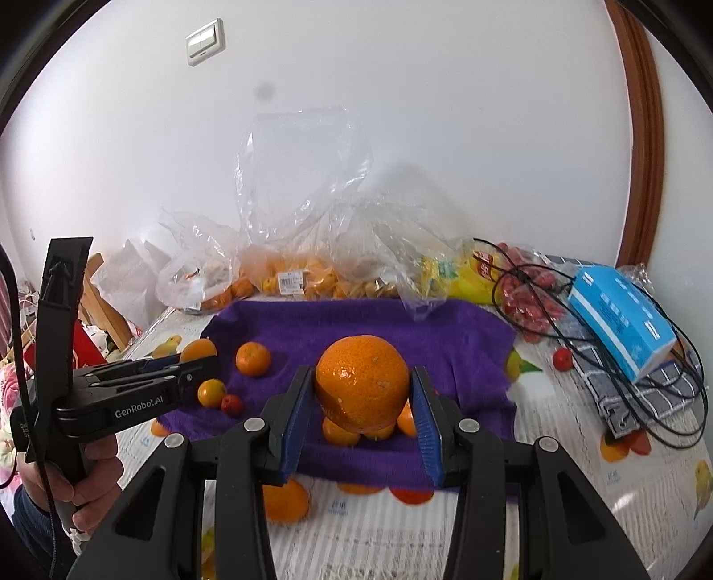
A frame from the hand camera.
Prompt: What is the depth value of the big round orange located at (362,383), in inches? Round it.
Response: Approximately 4 in.

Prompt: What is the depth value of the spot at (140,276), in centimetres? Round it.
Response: Approximately 49 cm.

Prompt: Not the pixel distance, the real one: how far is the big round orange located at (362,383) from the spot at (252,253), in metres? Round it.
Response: Approximately 0.30 m.

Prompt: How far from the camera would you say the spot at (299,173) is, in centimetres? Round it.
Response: Approximately 31 cm.

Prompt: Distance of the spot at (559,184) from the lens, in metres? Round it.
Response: Approximately 0.36 m.

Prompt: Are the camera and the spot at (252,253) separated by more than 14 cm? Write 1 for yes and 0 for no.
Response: 1

